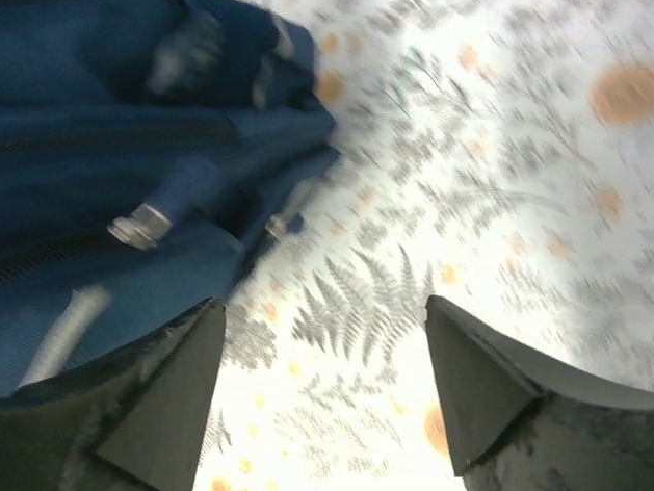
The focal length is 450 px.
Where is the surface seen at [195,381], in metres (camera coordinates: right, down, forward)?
(-0.034, 0.035, 0.117)

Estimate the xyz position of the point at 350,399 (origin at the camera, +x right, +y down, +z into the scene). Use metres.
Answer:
(0.021, 0.137, 0.397)

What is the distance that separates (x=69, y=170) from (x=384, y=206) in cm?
25.9

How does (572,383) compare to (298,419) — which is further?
(298,419)

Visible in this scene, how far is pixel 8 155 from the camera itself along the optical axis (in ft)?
0.45

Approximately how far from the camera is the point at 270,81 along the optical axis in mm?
263

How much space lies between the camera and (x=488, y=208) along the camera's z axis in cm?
32.7

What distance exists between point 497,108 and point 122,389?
31.5 cm

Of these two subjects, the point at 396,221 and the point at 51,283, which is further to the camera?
the point at 396,221

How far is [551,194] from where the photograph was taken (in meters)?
0.30

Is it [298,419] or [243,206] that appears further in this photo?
[298,419]

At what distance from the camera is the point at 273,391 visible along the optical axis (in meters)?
0.45

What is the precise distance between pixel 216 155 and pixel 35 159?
7.4 centimetres

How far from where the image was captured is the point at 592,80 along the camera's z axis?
0.29m

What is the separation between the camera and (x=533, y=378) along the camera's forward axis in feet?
0.26

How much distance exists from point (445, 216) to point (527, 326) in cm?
9.8

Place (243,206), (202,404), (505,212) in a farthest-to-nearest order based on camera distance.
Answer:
(505,212) > (243,206) > (202,404)

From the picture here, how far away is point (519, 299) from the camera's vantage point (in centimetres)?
31.7

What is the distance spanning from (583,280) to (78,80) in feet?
1.00

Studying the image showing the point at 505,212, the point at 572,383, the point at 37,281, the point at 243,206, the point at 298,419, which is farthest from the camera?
the point at 298,419

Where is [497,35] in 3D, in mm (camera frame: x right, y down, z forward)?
(121, -148, 318)

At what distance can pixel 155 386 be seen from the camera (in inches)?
3.52

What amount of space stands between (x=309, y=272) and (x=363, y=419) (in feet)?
0.46
